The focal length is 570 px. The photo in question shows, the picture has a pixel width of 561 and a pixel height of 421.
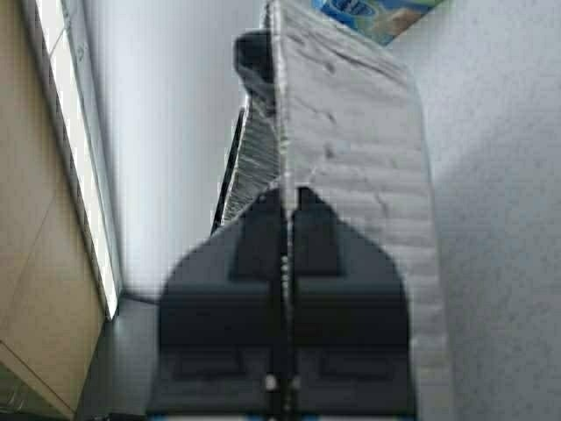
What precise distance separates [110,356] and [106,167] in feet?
2.161

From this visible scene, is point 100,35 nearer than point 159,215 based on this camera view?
Yes

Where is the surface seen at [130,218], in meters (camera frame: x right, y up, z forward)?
(-0.340, -0.044, 1.088)

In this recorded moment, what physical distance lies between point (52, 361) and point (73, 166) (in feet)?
1.512

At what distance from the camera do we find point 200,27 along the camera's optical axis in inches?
23.17

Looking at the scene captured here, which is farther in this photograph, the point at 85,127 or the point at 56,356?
the point at 56,356

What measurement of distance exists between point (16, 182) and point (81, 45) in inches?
6.91

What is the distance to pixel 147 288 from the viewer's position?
148.6 cm

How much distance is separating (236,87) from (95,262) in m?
0.594

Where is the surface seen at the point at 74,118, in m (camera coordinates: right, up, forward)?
(-0.299, 0.099, 0.727)

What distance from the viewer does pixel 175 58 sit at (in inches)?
25.19

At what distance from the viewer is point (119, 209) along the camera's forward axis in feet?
3.455

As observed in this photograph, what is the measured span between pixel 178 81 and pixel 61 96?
0.139 meters

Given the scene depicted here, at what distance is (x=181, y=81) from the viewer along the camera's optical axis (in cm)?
67.7

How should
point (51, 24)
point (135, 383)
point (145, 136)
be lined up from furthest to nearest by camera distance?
point (135, 383)
point (145, 136)
point (51, 24)

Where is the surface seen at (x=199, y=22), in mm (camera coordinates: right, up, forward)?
(-111, 178, 581)

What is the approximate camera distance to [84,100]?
725 mm

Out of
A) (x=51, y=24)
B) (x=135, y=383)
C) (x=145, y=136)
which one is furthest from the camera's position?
(x=135, y=383)

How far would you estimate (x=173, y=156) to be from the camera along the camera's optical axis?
33.38 inches

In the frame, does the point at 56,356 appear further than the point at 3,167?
Yes

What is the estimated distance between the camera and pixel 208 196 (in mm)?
952

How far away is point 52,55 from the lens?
23.93 inches

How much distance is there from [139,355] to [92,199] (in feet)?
2.036
